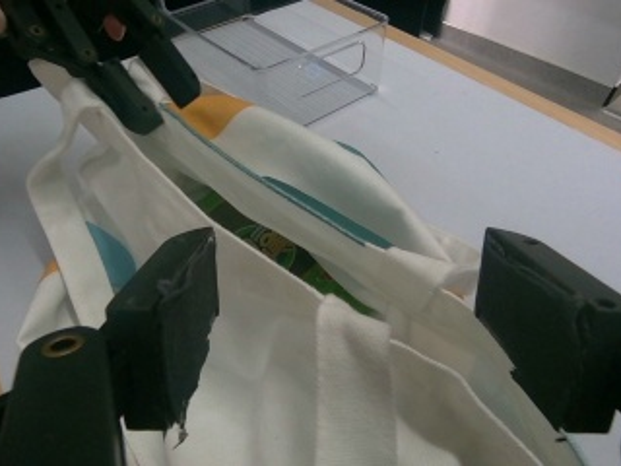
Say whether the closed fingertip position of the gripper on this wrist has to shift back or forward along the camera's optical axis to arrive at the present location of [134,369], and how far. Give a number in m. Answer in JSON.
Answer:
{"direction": "back", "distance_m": 0.045}

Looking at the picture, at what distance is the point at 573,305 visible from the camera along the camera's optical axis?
0.07 meters

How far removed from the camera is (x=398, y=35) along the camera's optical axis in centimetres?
57.5

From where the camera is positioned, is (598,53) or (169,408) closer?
(169,408)

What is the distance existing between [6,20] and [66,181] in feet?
0.32

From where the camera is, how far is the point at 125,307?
0.07 metres

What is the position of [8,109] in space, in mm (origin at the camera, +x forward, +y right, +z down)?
(443, -319, -130)

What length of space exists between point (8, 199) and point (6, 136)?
0.312 ft

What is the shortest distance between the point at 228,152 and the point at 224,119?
0.02 m

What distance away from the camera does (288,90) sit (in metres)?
0.37

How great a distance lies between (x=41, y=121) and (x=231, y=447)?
0.39m

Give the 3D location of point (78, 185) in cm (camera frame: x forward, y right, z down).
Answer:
(27.9, -15.4, -3.2)

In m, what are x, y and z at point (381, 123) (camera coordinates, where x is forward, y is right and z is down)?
(0.416, 0.070, -0.108)

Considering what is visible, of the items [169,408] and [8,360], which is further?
[8,360]

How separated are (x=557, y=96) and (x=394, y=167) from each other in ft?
4.77

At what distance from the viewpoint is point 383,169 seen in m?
0.37

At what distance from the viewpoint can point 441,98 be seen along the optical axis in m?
0.44

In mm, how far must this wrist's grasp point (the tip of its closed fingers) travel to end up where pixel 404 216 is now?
153

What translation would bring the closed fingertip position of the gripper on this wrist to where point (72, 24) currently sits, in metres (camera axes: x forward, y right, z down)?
(0.121, -0.142, -0.123)

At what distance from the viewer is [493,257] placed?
9.0cm

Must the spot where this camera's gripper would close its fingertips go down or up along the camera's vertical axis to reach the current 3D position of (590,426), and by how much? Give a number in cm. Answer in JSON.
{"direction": "down", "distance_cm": 2.7}

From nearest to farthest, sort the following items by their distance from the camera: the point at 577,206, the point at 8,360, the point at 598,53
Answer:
1. the point at 8,360
2. the point at 577,206
3. the point at 598,53

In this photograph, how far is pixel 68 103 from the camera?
9.15 inches

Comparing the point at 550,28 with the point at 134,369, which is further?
the point at 550,28

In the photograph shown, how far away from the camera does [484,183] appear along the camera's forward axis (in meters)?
0.36

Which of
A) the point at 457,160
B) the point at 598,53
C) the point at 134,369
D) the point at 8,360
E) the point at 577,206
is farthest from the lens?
the point at 598,53

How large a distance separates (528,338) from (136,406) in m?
0.07
